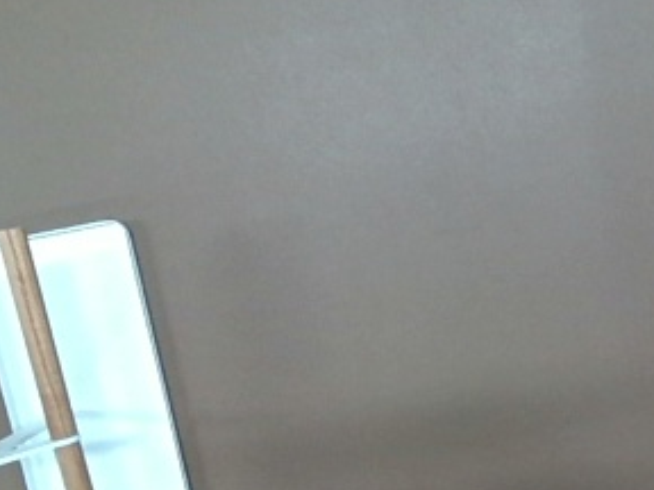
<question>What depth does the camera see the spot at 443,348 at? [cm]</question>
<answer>56.6</answer>
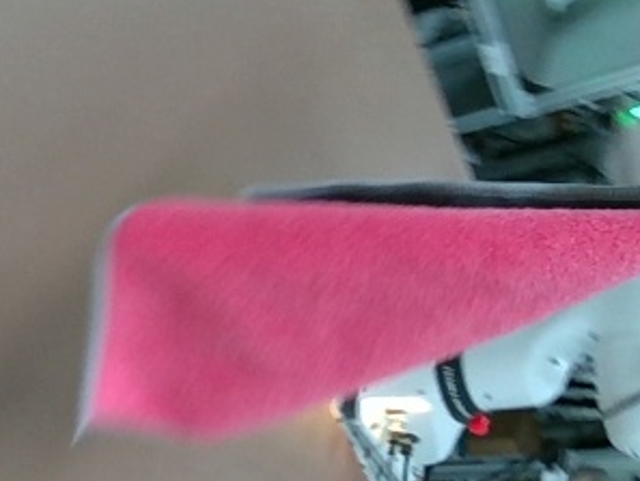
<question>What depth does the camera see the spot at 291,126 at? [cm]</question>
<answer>110.1</answer>
